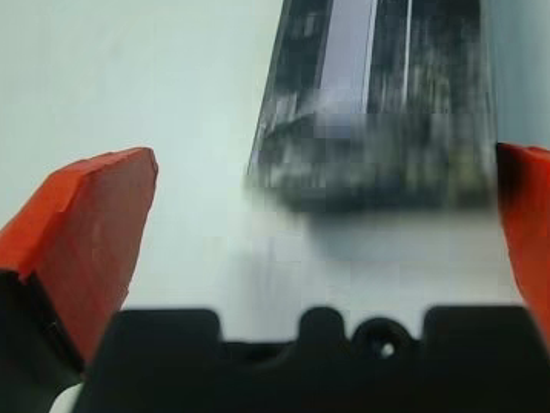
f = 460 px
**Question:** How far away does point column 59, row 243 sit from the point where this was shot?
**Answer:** 0.085 m

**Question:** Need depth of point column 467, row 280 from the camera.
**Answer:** 0.127 m

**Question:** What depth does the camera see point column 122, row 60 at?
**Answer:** 0.231 m

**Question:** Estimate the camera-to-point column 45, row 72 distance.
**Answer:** 0.252 m

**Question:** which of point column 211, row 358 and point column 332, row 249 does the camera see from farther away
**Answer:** Point column 332, row 249

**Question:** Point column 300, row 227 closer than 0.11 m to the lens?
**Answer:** No

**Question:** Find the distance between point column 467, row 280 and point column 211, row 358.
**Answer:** 0.095 m

